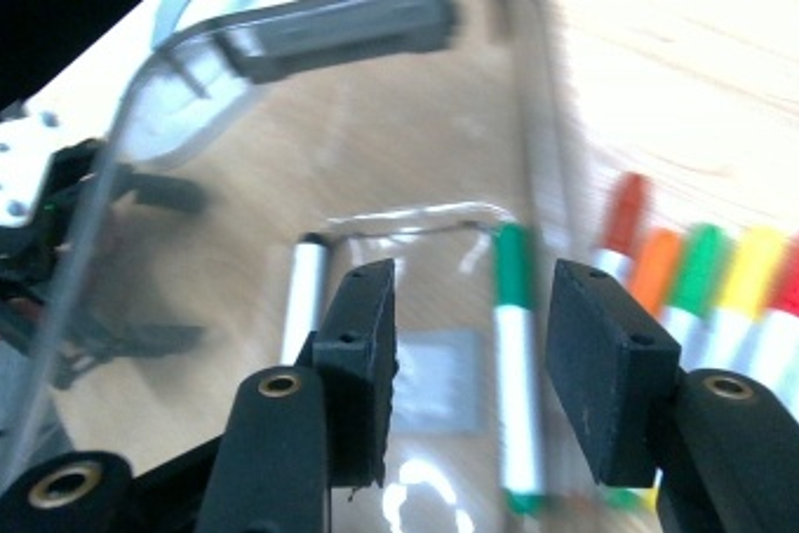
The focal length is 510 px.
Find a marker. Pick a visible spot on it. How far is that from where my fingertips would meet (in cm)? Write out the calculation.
Where the fingertips would meet: pixel (462, 311), depth ≈ 11.2 cm
Marker: pixel (520, 470), depth ≈ 21.5 cm
Forward = object depth - fingertip depth = 21.5 - 11.2 = 10.3 cm
Right of the fingertips ≈ 3.3 cm
Down from the fingertips ≈ 7.4 cm
Total distance = √(forward² + right² + down²) = √(10.3² + 3.3² + 7.4²) = 13.1 cm
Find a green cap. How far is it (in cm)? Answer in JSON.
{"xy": [708, 240], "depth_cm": 23.2}
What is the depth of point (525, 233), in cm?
25.8
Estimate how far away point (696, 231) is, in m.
0.237
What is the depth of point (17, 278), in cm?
25.0
